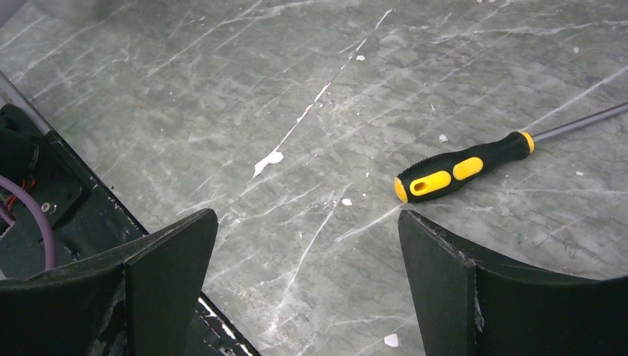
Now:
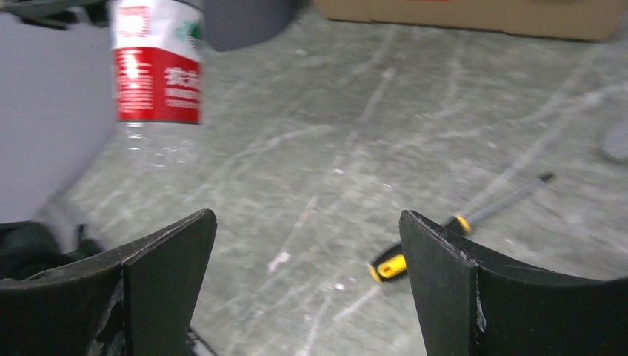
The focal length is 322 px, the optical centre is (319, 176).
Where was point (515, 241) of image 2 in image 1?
[587, 174]
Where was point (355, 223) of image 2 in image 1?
[376, 126]
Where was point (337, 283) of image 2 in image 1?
[344, 198]
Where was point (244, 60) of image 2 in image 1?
out of view
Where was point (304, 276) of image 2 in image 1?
[300, 184]
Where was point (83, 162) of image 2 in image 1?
[4, 5]
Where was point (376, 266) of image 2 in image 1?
[404, 181]
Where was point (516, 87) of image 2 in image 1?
out of view
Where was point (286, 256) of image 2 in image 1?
[279, 156]
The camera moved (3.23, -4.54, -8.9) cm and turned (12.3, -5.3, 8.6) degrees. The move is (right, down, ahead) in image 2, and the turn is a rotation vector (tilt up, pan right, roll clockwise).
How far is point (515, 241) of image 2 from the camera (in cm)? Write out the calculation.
Same point in image 1: (587, 174)
Lens distortion: small
With the camera's turn undone = (587, 174) rotated by (-12.3, 5.3, -8.6) degrees = (646, 200)
Shift in x = 646 - 515 = 131 px
Pixels from centre = 646 - 319 = 327 px
Depth = (focal length × move right - pixels from centre × move ahead) / shift = (322 × 3.23 - 327 × (-8.9)) / 131 = (1040.06 - (-2910.3)) / 131 = 3950.36 / 131 = 30.2 cm
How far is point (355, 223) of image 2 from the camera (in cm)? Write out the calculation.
Same point in image 1: (376, 126)
Lens distortion: small
With the camera's turn undone = (376, 126) rotated by (-12.3, 5.3, -8.6) degrees = (403, 185)
Shift in x = 403 - 355 = 48 px
Pixels from centre = 403 - 319 = 84 px
Depth = (focal length × move right - pixels from centre × move ahead) / shift = (322 × 3.23 - 84 × (-8.9)) / 48 = (1040.06 - (-747.6)) / 48 = 1787.66 / 48 = 37.2 cm
